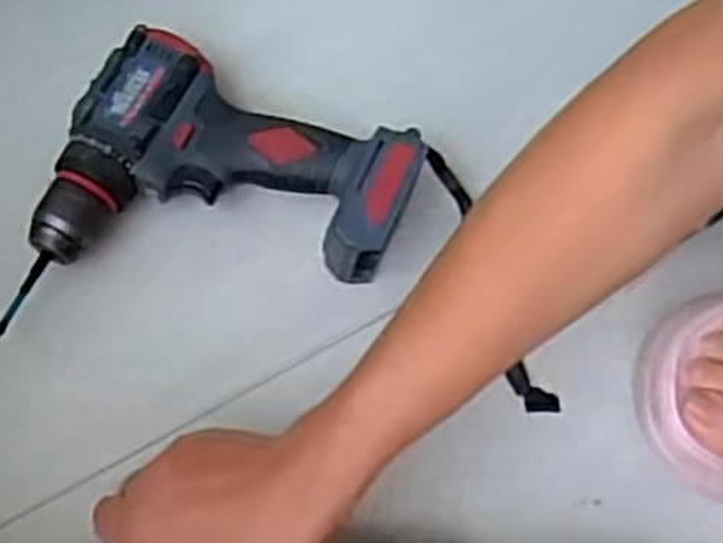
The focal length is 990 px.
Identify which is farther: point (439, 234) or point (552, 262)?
point (439, 234)

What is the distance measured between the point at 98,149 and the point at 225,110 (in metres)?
0.08

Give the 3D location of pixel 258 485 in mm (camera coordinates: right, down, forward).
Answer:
(-45, 91, 428)

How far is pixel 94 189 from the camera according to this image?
0.53 metres

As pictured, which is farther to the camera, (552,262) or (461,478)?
(461,478)

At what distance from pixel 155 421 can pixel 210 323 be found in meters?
0.06

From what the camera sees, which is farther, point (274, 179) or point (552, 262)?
point (274, 179)

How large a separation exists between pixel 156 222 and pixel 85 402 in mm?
109

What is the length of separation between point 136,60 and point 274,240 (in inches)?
5.16

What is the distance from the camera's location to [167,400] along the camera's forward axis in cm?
55.1

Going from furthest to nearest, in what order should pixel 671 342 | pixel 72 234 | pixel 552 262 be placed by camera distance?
pixel 671 342 → pixel 72 234 → pixel 552 262

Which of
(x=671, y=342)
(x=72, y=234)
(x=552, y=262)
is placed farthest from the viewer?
(x=671, y=342)

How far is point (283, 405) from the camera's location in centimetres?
55.2

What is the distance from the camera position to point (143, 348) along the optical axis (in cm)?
55.6

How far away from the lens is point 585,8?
0.69 m

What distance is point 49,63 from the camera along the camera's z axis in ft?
1.95

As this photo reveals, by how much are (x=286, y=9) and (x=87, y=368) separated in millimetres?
268

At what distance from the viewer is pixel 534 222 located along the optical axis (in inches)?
15.67

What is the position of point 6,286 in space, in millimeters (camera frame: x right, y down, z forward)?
(-202, 9, 541)

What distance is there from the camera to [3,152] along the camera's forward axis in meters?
0.58

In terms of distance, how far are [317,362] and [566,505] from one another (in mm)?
147

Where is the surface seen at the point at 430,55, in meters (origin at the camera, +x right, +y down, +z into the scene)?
(0.044, -0.141, 0.648)

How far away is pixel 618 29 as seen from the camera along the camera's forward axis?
67.6cm
